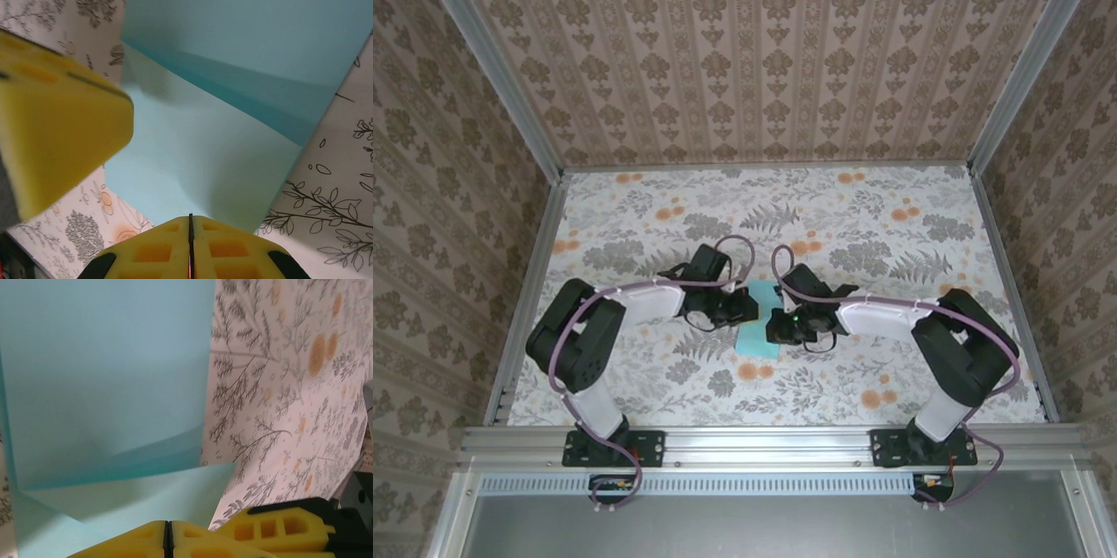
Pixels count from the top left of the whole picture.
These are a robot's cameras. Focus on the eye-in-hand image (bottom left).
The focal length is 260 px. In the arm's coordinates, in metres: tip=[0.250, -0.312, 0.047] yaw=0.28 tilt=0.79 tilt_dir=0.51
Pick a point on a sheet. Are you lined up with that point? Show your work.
Sheet: at (102, 378)
Going straight down, the gripper lands at: (118, 500)
Offset right in the picture: about -0.004 m
Offset up in the picture: about 0.054 m
Picture right, in the arm's axes = (cos(yaw), sin(yaw)) = (cos(0.28), sin(0.28)) = (0.961, 0.276)
Picture up, in the arm's axes = (-sin(yaw), cos(yaw)) = (-0.276, 0.961)
Move = offset right * picture right + offset up * picture up = -0.004 * (0.961, 0.276) + 0.054 * (-0.276, 0.961) = (-0.019, 0.051) m
Target = tip + move = (0.250, -0.312) + (-0.019, 0.051) = (0.231, -0.261) m
Length of the move = sqrt((-0.019)^2 + 0.051^2) = 0.054 m
Lined up (within 0.02 m)? 0.054 >= 0.02, so no
